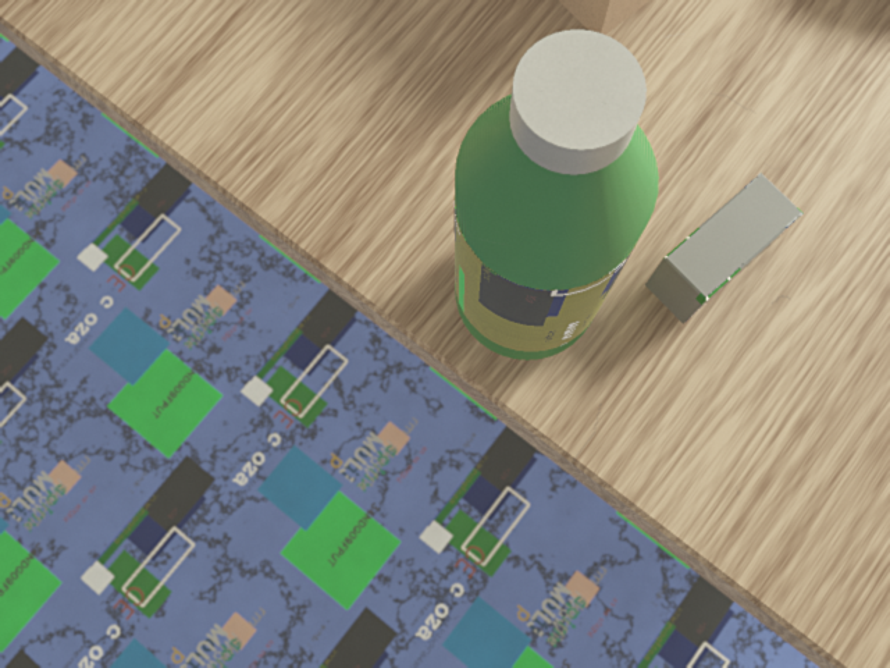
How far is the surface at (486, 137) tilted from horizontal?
63 degrees

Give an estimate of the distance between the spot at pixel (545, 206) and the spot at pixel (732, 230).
12.5cm

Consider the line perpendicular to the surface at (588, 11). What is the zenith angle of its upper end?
90 degrees

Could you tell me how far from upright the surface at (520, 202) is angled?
27 degrees

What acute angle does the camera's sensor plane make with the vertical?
76 degrees

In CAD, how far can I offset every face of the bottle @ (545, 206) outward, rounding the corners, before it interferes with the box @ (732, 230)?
1.8cm

